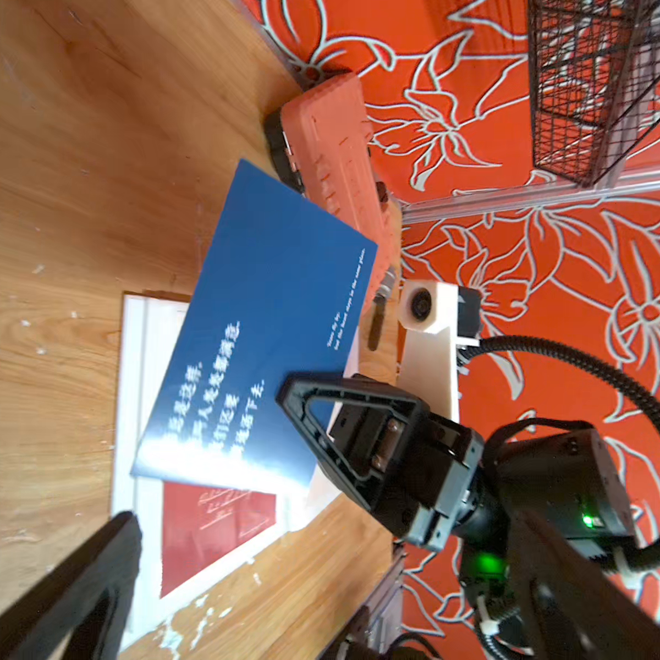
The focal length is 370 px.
How far must I push the gripper forward so the fingertips line up with the navy blue card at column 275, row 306? Report lengths in centimeters. Return JSON.
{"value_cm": 11.9}
Tell me if the tool tip is pointed at the navy blue card with no more than 1.5 cm of miss. Return JSON.
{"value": false}
